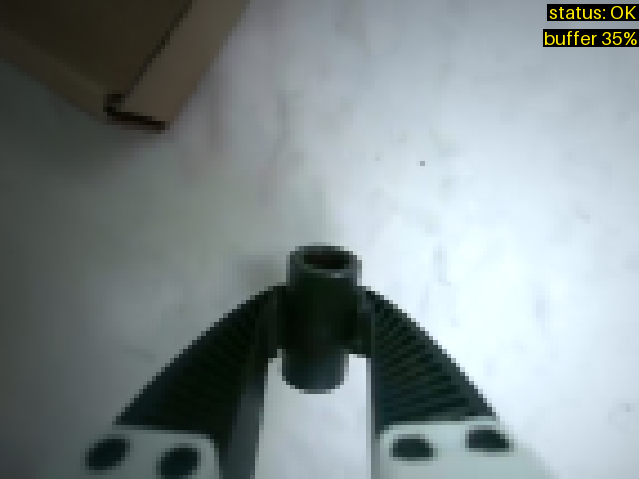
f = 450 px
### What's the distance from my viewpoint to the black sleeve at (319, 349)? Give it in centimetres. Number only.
12.0

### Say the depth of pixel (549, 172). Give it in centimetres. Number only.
14.4

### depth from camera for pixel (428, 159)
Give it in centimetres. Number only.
14.2

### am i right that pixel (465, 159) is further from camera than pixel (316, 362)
Yes.

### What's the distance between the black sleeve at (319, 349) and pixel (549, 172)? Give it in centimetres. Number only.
9.2

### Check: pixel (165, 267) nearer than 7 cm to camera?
No.

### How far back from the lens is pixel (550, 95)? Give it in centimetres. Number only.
14.0

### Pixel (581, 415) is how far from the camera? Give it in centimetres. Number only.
15.9

